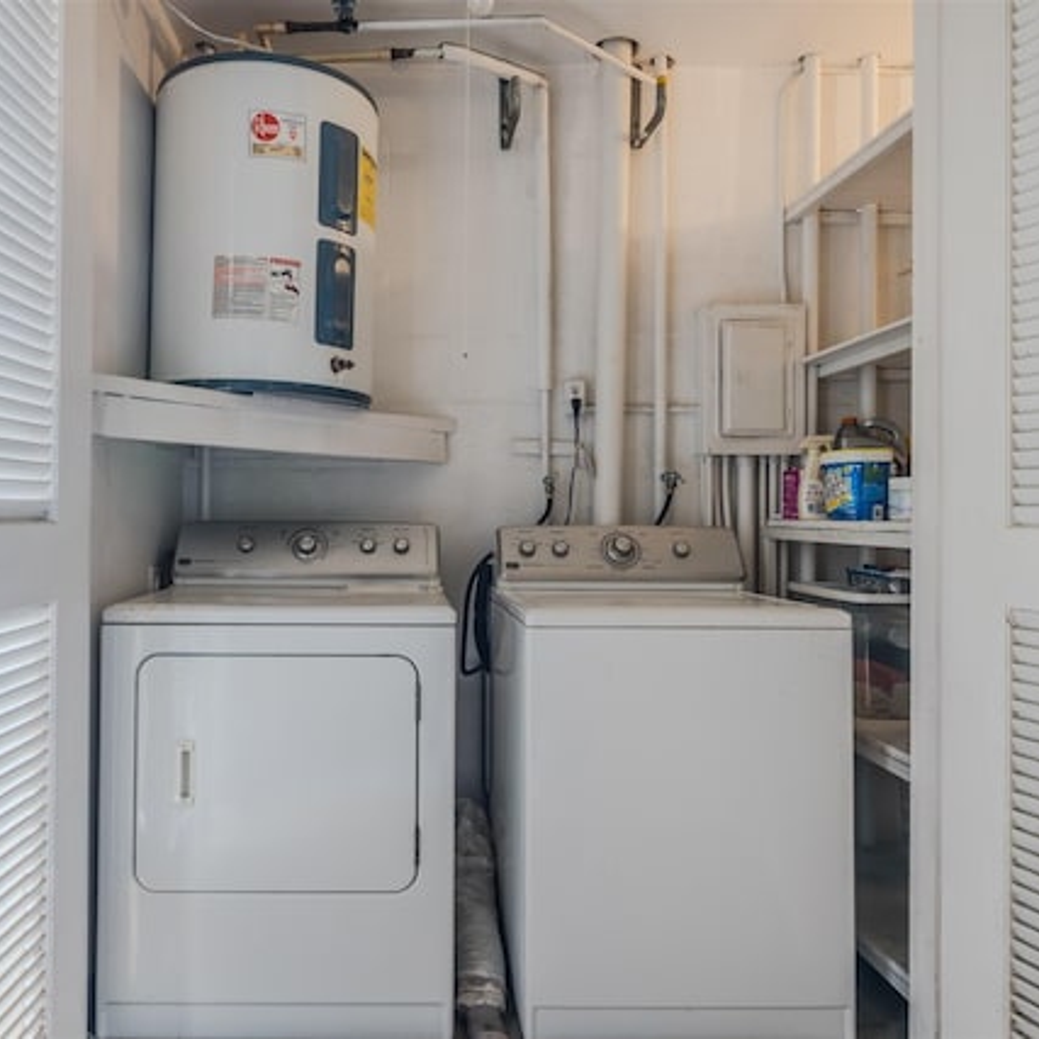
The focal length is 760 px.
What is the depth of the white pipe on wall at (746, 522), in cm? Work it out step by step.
Edge pixels: (750, 455), (750, 586)
True size ~ 39.2 cm
Apparent size = 586 - 455 = 131 px
Depth = focal length * true size / apparent size = 760 * 39.2 / 131 = 227.4 cm
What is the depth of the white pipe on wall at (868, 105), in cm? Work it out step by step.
Edge pixels: (869, 54), (869, 141)
True size ~ 25.5 cm
Apparent size = 141 - 54 = 87 px
Depth = focal length * true size / apparent size = 760 * 25.5 / 87 = 222.8 cm
